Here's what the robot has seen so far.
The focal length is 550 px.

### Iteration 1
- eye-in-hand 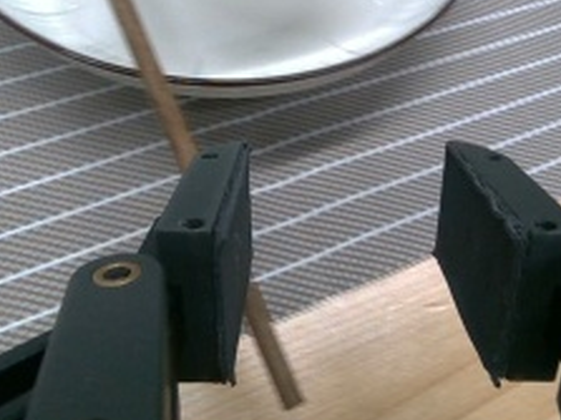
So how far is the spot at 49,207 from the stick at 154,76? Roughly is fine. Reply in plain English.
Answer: Between the spot at 49,207 and the stick at 154,76, the distance is 5cm.
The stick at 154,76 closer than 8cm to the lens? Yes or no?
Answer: no
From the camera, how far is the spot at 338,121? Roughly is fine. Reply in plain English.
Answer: From the lens, the spot at 338,121 is about 18cm away.
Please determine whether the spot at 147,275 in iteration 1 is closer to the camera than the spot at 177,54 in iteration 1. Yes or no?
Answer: yes
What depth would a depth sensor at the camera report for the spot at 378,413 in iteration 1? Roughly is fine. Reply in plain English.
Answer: The depth of the spot at 378,413 in iteration 1 is 14cm.

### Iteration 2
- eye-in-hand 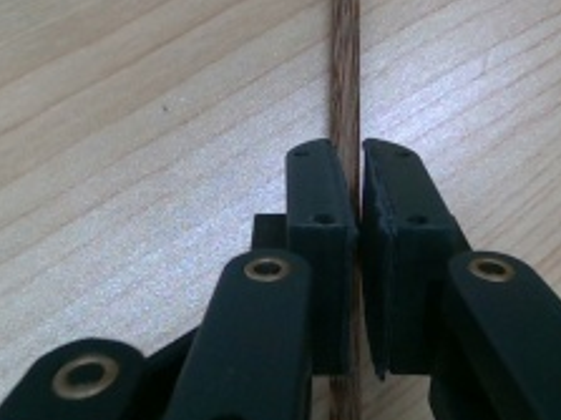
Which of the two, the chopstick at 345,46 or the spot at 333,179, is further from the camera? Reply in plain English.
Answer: Comparing how far the chopstick at 345,46 and the spot at 333,179 are from the camera, the farther is the chopstick at 345,46.
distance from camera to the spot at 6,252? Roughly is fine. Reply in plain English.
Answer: Looking through the camera, the spot at 6,252 is about 11cm away.
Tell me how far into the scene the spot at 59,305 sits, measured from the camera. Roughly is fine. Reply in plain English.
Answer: The spot at 59,305 is at a depth of 11cm.
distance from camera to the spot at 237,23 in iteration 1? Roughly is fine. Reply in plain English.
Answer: The z-distance from the camera to the spot at 237,23 in iteration 1 is 18cm.
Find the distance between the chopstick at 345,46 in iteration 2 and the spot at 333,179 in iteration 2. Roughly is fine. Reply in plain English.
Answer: The chopstick at 345,46 in iteration 2 and the spot at 333,179 in iteration 2 sit about 5cm from each other.
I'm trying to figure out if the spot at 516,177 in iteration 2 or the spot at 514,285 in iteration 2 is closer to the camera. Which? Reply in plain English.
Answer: Of the spot at 516,177 in iteration 2 and the spot at 514,285 in iteration 2, the camera is closer to the spot at 514,285 in iteration 2.
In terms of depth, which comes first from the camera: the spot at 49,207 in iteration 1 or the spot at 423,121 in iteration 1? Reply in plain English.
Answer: Looking at the spot at 49,207 in iteration 1 and the spot at 423,121 in iteration 1, the camera sits closer to the spot at 49,207 in iteration 1.
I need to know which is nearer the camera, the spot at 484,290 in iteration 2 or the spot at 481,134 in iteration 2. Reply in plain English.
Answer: Between the spot at 484,290 in iteration 2 and the spot at 481,134 in iteration 2, the one that comes first in depth is the spot at 484,290 in iteration 2.
